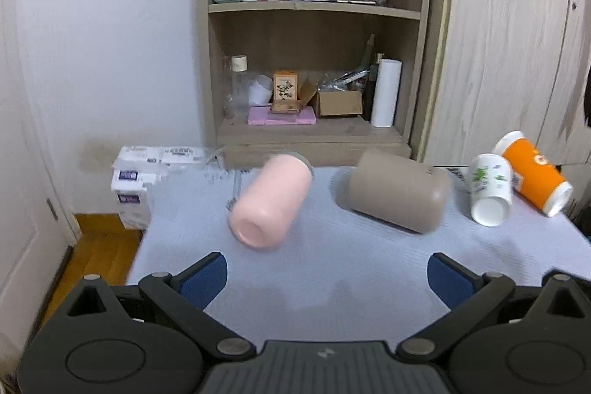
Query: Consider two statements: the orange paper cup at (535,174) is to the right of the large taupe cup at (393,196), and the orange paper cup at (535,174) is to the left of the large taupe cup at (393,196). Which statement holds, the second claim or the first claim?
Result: the first claim
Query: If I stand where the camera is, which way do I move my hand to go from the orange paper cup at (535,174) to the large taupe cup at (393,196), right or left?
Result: left
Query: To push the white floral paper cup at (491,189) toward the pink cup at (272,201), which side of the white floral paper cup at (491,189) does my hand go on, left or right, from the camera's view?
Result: right
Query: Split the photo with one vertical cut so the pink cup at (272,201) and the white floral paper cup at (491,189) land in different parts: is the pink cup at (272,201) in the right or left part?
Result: left
